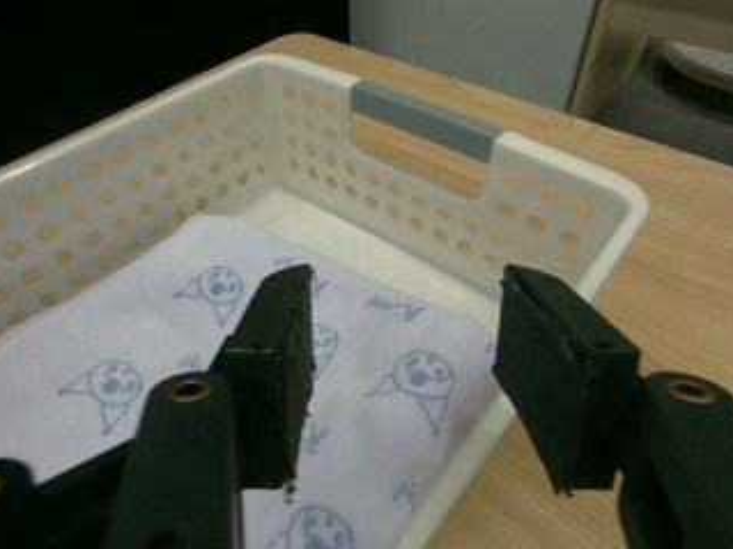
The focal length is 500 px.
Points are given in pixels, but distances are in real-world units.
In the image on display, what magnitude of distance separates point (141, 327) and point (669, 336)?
23.9cm

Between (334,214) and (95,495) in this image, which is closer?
(95,495)

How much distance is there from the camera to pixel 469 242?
0.24 meters

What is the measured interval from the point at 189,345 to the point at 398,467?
0.10m

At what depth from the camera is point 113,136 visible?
22.3 cm

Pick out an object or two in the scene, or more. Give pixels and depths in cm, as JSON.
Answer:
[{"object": "grey handle", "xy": [428, 120], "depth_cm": 22.2}, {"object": "towel", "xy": [168, 325], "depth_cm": 20.8}]

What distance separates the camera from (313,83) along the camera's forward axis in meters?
0.26

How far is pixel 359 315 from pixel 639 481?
139 mm

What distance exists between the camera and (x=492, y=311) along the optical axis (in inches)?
9.63

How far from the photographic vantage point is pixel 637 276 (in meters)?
0.26

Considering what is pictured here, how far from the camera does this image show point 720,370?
221 millimetres

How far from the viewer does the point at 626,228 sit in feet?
0.55

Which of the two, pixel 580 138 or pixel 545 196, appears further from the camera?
pixel 580 138

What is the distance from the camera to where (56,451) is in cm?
17.3

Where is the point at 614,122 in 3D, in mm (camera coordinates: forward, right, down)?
(1431, 714, -436)

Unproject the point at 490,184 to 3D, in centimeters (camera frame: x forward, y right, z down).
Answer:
(21.7, 5.4, -3.9)

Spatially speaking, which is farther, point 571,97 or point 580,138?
point 571,97

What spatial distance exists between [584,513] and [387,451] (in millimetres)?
87
